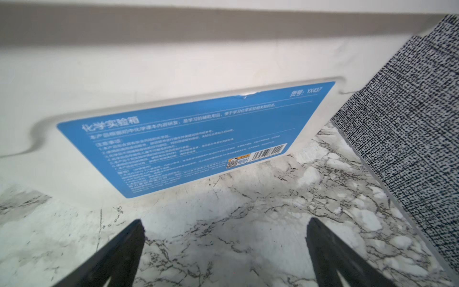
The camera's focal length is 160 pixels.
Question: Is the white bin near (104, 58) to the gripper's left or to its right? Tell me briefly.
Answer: Should be left.

